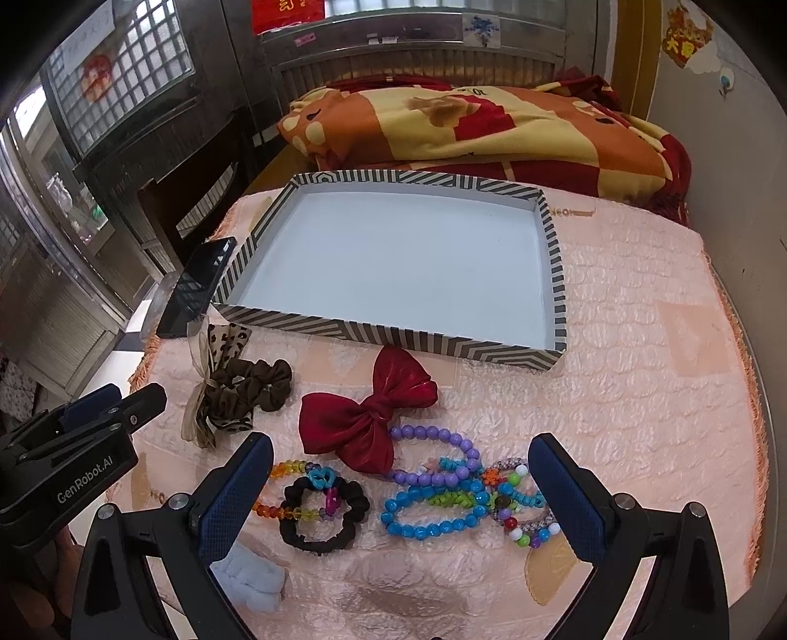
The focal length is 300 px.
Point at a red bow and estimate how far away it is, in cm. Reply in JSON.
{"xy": [334, 423], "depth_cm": 21.3}
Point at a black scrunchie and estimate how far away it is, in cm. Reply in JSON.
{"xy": [350, 492], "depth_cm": 19.2}
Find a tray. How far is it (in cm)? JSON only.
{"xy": [419, 261], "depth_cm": 30.4}
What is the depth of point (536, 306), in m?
0.265
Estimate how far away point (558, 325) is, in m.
0.227
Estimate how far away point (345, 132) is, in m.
0.319
